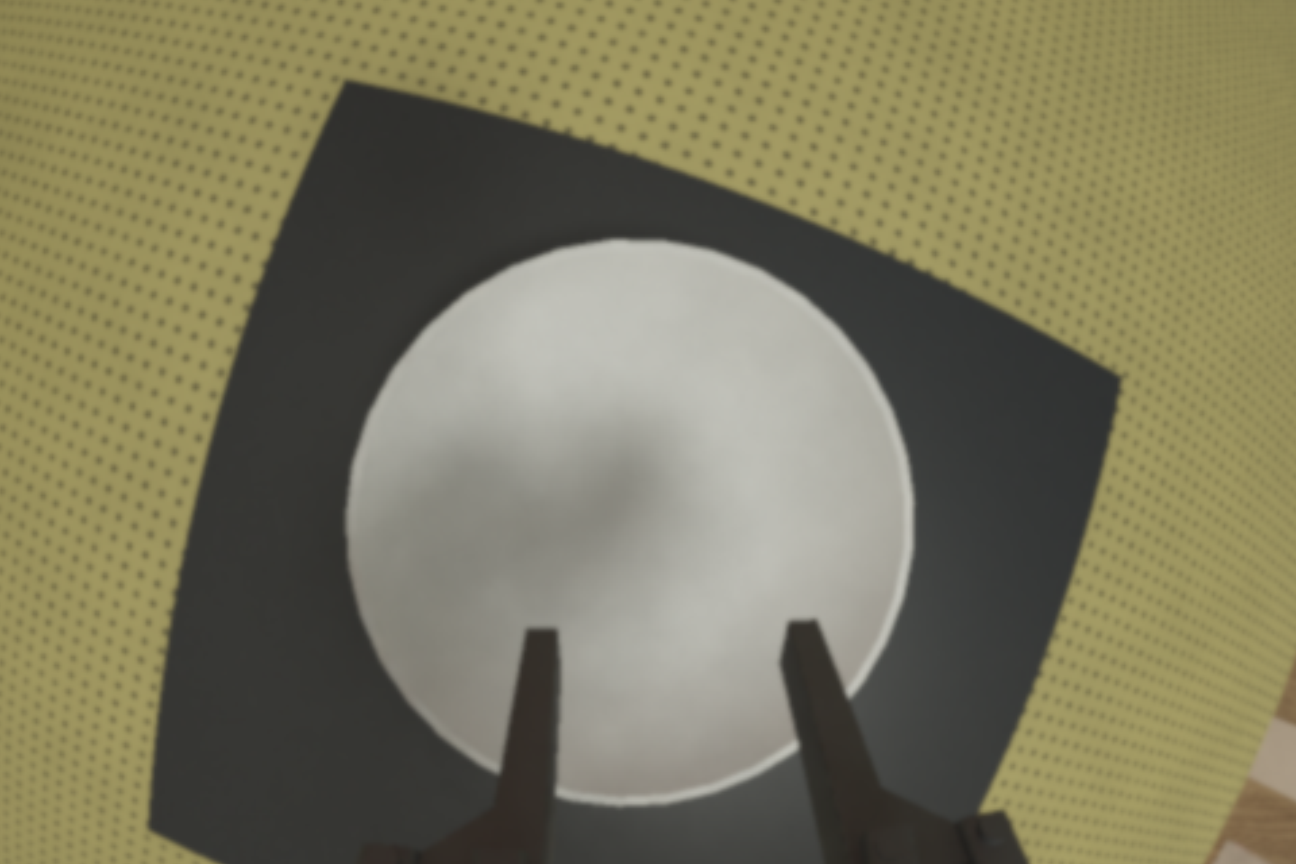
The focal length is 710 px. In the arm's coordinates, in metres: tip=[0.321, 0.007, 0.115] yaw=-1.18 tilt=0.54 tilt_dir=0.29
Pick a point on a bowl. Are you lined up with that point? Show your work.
Bowl: pixel (627, 514)
Spot straight below the gripper: (619, 545)
Error right in the image ≈ 0.003 m
Error up in the image ≈ 0.011 m
Image right, in the arm's axes = (cos(yaw), sin(yaw)) = (cos(-1.18), sin(-1.18)) = (0.381, -0.925)
Image up, in the arm's axes = (-sin(yaw), cos(yaw)) = (0.925, 0.381)
Move = error right × image right + error up × image up = 0.003 × (0.381, -0.925) + 0.011 × (0.925, 0.381) = (0.011, 0.001) m
Target = tip + move = (0.321, 0.007) + (0.011, 0.001) = (0.332, 0.008) m
Distance to move = √(0.011² + 0.001²) = 0.011 m
Lined up (within 0.02 m)? 0.011 < 0.02, so yes
